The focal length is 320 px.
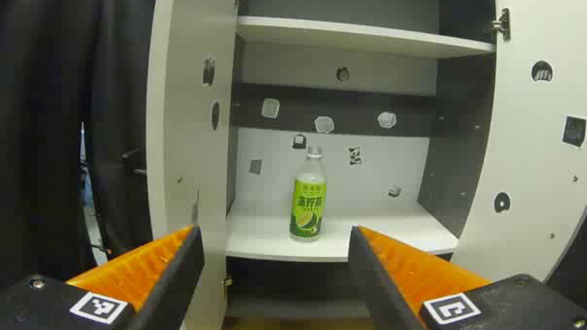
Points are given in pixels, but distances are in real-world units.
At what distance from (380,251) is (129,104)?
82.7 cm

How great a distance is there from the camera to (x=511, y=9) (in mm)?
374

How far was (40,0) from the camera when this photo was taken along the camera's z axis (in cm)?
40.3

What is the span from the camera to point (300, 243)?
1.977 ft

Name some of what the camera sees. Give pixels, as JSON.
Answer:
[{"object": "white cabinet", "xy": [338, 36]}, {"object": "clear bottle", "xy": [309, 196]}]

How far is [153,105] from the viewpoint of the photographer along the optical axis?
0.662 ft

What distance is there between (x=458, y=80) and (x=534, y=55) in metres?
0.26

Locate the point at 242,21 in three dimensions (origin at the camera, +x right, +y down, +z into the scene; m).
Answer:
(-0.081, -0.251, 0.434)

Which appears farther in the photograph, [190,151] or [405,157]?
[405,157]

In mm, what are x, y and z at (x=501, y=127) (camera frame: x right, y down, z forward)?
(360, -51, 450)

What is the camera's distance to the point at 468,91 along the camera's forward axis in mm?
566

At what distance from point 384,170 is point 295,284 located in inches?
15.35

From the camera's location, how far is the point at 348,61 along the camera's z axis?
69.1 centimetres

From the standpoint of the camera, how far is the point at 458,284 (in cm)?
10.0

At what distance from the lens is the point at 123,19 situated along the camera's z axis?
664 millimetres

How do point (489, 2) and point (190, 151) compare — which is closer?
point (190, 151)

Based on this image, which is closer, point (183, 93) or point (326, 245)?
point (183, 93)

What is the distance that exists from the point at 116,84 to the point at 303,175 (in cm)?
58.1
